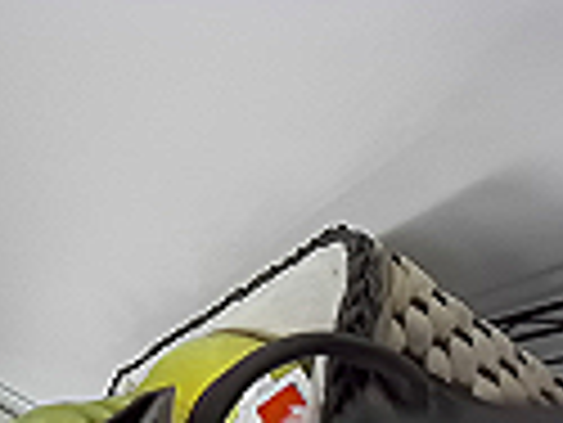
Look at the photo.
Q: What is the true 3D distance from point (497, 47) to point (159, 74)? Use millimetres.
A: 212
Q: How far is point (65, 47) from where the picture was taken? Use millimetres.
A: 289
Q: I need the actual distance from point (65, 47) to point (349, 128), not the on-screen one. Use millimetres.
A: 224
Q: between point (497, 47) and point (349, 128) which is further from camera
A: point (349, 128)
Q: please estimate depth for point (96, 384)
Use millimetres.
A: 898
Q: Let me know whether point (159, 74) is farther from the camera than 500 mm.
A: no
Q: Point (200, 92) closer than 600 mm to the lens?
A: yes
